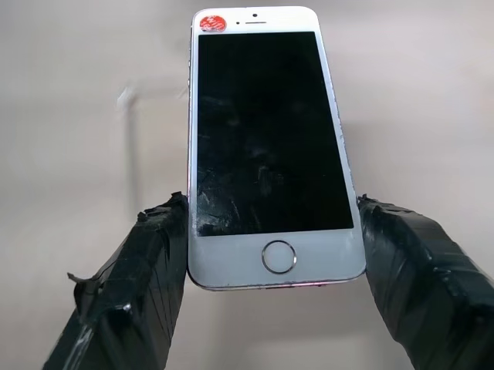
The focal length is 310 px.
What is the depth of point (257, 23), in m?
0.13
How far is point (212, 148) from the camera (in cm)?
10.6
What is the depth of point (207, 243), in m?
0.09
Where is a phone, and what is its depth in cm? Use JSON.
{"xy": [275, 220], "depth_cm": 9.6}
